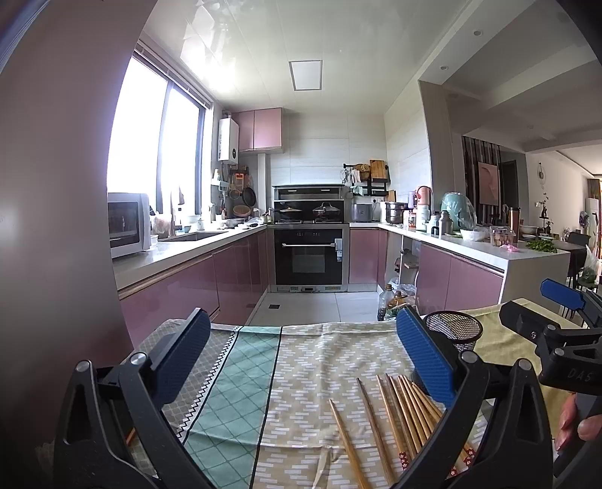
Which one's nearer, the chopsticks located at column 398, row 413 or the spot at column 488, row 159?

Looks like the chopsticks located at column 398, row 413.

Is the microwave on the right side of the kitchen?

No, the microwave is on the left side, by the window.

what is distance of the spot at column 497, row 184 to the camera

Approximately 9.1 feet.

What is the distance between the camera and the spot at column 340, row 231?

Maybe 8.3 feet.

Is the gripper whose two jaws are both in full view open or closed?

Wide open.

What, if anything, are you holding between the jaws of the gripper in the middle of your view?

I'm not holding anything between those jaws.

